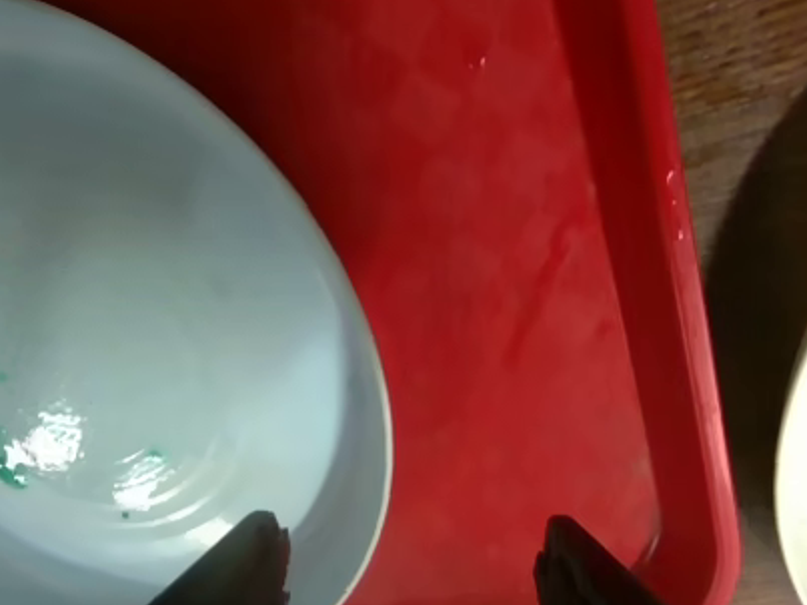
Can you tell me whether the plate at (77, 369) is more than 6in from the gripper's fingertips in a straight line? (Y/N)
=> N.
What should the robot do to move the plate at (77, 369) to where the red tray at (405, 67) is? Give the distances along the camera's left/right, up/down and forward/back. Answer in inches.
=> Right 3.5in, then up 2.6in, then back 1.6in.
